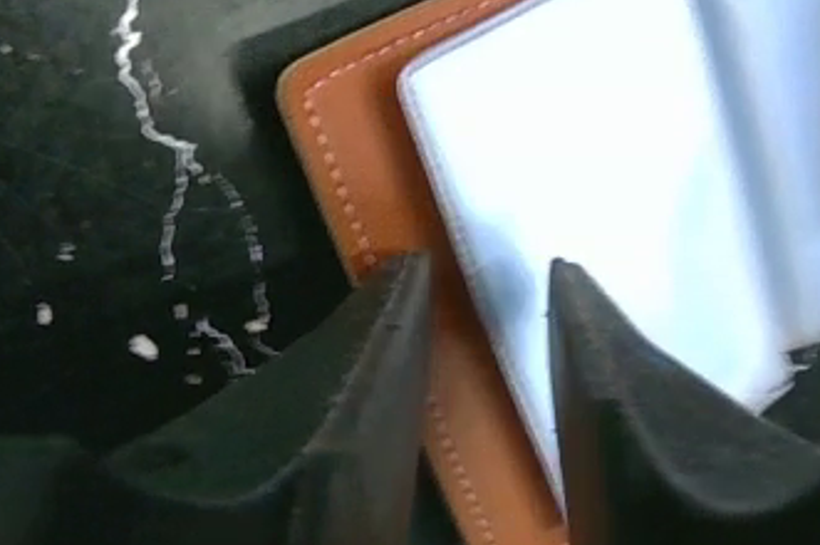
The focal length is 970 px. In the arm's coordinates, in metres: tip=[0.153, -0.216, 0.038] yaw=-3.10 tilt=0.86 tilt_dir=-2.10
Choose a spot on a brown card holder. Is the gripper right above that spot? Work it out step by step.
Brown card holder: at (343, 112)
Spot straight below the gripper: (460, 270)
Offset right in the picture ≈ -0.018 m
Offset up in the picture ≈ 0.026 m
Picture right, in the arm's axes = (cos(yaw), sin(yaw)) = (cos(-3.10), sin(-3.10)) = (-0.999, -0.042)
Picture up, in the arm's axes = (-sin(yaw), cos(yaw)) = (0.042, -0.999)
Move = offset right * picture right + offset up * picture up = -0.018 * (-0.999, -0.042) + 0.026 * (0.042, -0.999) = (0.019, -0.025) m
Target = tip + move = (0.153, -0.216) + (0.019, -0.025) = (0.172, -0.241) m
Distance to move = sqrt(0.019^2 + (-0.025)^2) = 0.031 m
Lined up (within 0.02 m)? 0.031 >= 0.02, so no
